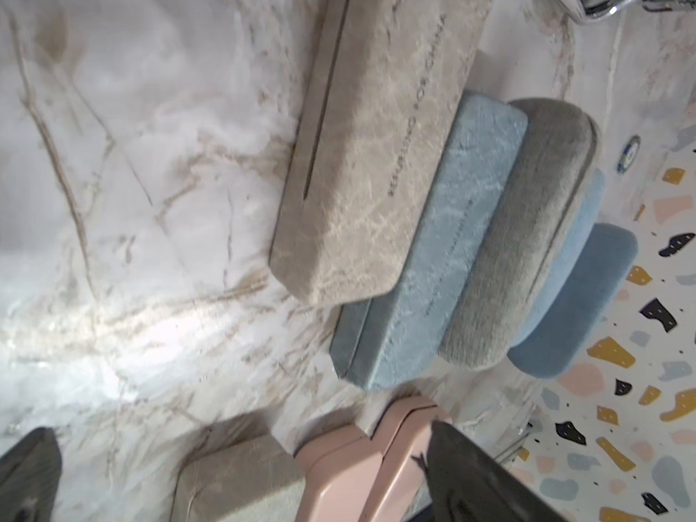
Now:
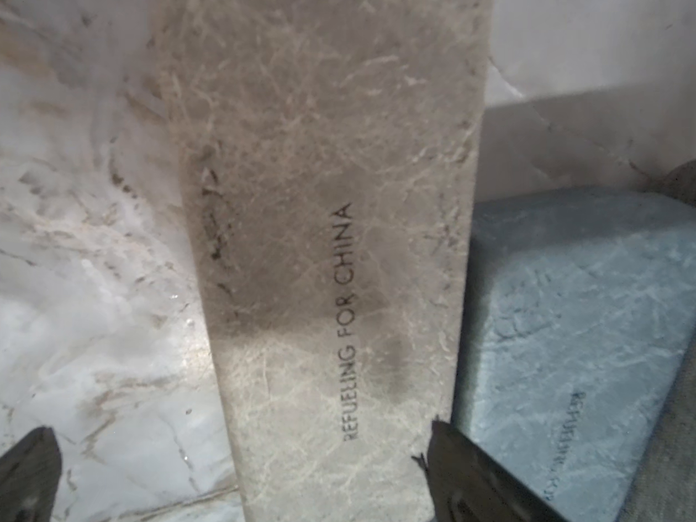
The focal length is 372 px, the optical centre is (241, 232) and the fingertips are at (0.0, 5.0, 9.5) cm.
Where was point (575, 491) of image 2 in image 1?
[450, 277]
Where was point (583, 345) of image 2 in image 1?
[480, 168]
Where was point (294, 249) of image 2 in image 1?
[421, 30]
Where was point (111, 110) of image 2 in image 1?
out of view
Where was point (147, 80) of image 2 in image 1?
out of view
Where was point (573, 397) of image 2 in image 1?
[468, 203]
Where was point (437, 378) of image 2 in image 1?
[432, 164]
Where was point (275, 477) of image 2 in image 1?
[351, 212]
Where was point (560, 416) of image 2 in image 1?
[461, 215]
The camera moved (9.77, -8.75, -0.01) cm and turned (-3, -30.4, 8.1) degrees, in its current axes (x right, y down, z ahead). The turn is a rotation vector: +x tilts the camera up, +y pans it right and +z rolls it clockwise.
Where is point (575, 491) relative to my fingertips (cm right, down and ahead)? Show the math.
Same point in image 1: (450, 277)
Lens distortion: small
Without the rotation = (450, 277) rotated by (3, 30.4, -8.1) degrees = (883, 210)
Parallax in x = 883 - 575 = 308 px
Pixels from centre = 883 - 241 = 642 px
Depth = (focal length * move right - pixels from centre * move ahead) / parallax = (372 * 9.77 - 642 * (-0.01)) / 308 = (3634.44 - (-6.42)) / 308 = 3640.86 / 308 = 11.8 cm
Right of the camera: about 10.7 cm
Down from the camera: about 7.7 cm
From the fingertips = (right, down, depth) - fingertips = (10.7, 7.7, 11.8) - (0.0, 5.0, 9.5) = (10.7, 2.7, 2.3) cm
Would the fingertips close on that exact spot? no
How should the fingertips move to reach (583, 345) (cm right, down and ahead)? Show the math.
Same point in image 1: (480, 168)
Lens distortion: small
Without the rotation = (480, 168) rotated by (3, 30.4, -8.1) degrees = (955, -1)
Parallax in x = 955 - 583 = 372 px
Pixels from centre = 955 - 241 = 714 px
Depth = (focal length * move right - pixels from centre * move ahead) / parallax = (372 * 9.77 - 714 * (-0.01)) / 372 = (3634.44 - (-7.14)) / 372 = 3641.58 / 372 = 9.8 cm
Right of the camera: about 9.0 cm
Down from the camera: about 2.8 cm
From the fingertips = (right, down, depth) - fingertips = (9.0, 2.8, 9.8) - (0.0, 5.0, 9.5) = (9.0, -2.2, 0.3) cm
Would the fingertips close on that exact spot? no
